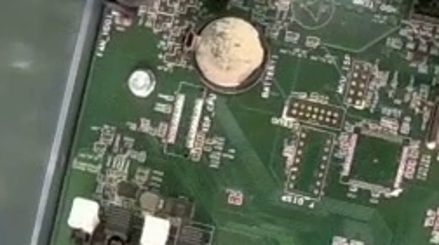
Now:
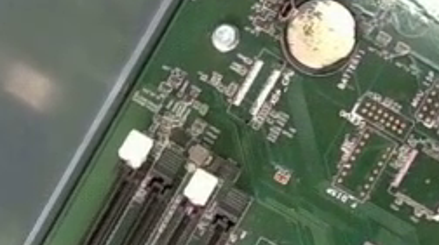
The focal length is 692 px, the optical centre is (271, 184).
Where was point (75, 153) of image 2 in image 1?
[32, 235]
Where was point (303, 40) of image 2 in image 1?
[215, 63]
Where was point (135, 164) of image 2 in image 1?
[88, 229]
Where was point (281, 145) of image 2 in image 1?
[225, 168]
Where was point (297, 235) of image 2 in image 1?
out of view
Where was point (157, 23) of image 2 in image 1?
[72, 89]
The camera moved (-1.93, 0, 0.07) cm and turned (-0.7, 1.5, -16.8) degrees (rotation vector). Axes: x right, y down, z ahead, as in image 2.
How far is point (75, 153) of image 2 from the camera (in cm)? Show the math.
In image 1: (32, 235)
Lens distortion: small
Corrected for the turn = (32, 235) rotated by (0.7, -1.5, 16.8) degrees = (8, 153)
Shift in x = 8 - 75 = -67 px
Pixels from centre = 8 - 271 = -263 px
Depth = (focal length * move right - pixels from centre * move ahead) / shift = (692 * (-1.93) - (-263) * 0.07) / (-67) = (-1335.56 - (-18.41)) / (-67) = -1317.15 / (-67) = 19.7 cm
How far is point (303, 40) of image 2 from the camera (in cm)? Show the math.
In image 1: (215, 63)
Lens distortion: small
Corrected for the turn = (215, 63) rotated by (0.7, -1.5, 16.8) degrees = (236, 40)
Shift in x = 236 - 303 = -67 px
Pixels from centre = 236 - 271 = -35 px
Depth = (focal length * move right - pixels from centre * move ahead) / shift = (692 * (-1.93) - (-35) * 0.07) / (-67) = (-1335.56 - (-2.45)) / (-67) = -1333.11 / (-67) = 19.9 cm
